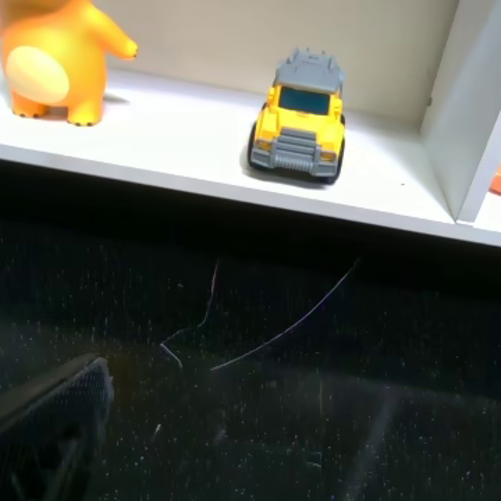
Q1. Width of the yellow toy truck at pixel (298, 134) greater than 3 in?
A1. no

